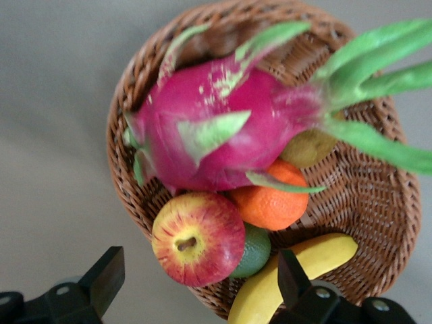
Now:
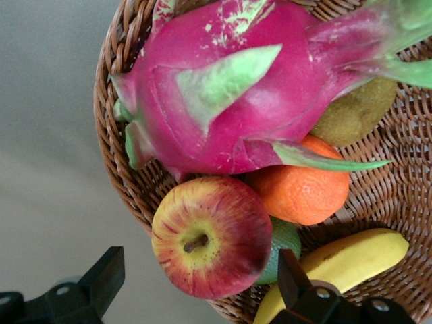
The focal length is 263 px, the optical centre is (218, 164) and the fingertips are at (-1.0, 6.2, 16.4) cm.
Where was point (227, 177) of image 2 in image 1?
[211, 193]
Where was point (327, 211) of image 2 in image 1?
[289, 219]
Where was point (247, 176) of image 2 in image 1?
[227, 192]
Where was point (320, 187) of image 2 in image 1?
[284, 201]
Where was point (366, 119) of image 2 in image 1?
[321, 149]
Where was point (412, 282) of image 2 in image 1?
[359, 276]
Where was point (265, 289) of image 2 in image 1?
[241, 283]
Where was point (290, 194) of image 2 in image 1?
[260, 206]
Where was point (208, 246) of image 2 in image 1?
[196, 246]
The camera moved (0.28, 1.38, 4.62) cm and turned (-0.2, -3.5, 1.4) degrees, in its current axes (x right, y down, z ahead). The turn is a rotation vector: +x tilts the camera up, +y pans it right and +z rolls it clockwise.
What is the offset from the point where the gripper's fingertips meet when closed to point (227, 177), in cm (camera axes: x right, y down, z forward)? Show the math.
Same point in image 1: (211, 193)
Lens distortion: small
Without the rotation = (211, 193) rotated by (0.2, 3.5, -1.4) degrees = (228, 192)
Parallax in y = 192 - 177 = 15 px
Pixels from centre = 192 - 164 = 28 px
Depth = (focal length * move down - pixels from centre * move ahead) / parallax = (263 * 1.38 - 28 * 4.62) / 15 = (362.94 - 129.36) / 15 = 233.58 / 15 = 15.6 cm
Right of the camera = (x - centre x) * depth / focal length = (227 - 218) * 15.6 / 263 = 0.5 cm
Down from the camera = (y - centre y) * depth / focal length = (177 - 164) * 15.6 / 263 = 0.8 cm
Offset = (right, down, depth) - fingertips = (0.5, 0.8, 15.6) - (-1.0, 6.2, 16.4) = (1.5, -5.4, -0.8) cm
Between the fingers? no
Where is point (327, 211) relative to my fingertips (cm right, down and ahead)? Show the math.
Same point in image 1: (289, 219)
Lens distortion: small
Without the rotation = (289, 219) rotated by (0.2, 3.5, -1.4) degrees = (308, 217)
Parallax in x = 308 - 327 = -19 px
Pixels from centre = 308 - 218 = 90 px
Depth = (focal length * move right - pixels from centre * move ahead) / parallax = (263 * 0.28 - 90 * 4.62) / (-19) = (73.64 - 415.8) / (-19) = -342.16 / (-19) = 18.0 cm
Right of the camera = (x - centre x) * depth / focal length = (327 - 218) * 18.0 / 263 = 7.5 cm
Down from the camera = (y - centre y) * depth / focal length = (211 - 164) * 18.0 / 263 = 3.2 cm
Offset = (right, down, depth) - fingertips = (7.5, 3.2, 18.0) - (-1.0, 6.2, 16.4) = (8.5, -3.0, 1.6) cm
Between the fingers? no
